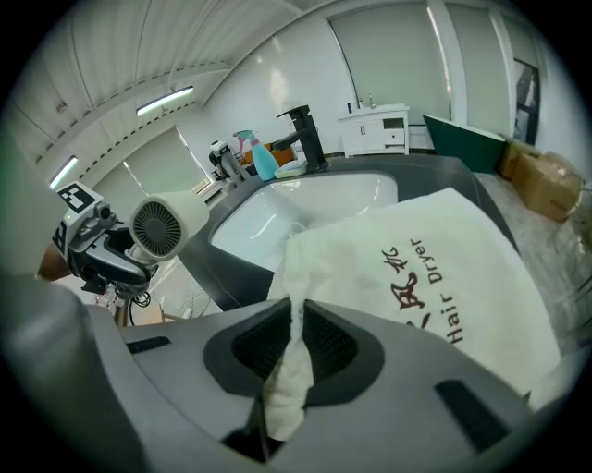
[request] What distance is the surface at <178, 237> from the camera at in inches?
[reply] 4.9 inches.
[request] Please tell me the depth of the surface at <312, 205> as seen from the camera. [inches]
[reply] 15.8 inches.
[request] Range to the surface at <195, 145> in inches?
[reply] 127.4 inches.
[request] What is the distance between the camera and the surface at <245, 216> in inches?
[reply] 15.9 inches.
[request] Distance from the surface at <178, 237> to the surface at <265, 211> in inches?
[reply] 11.8 inches.
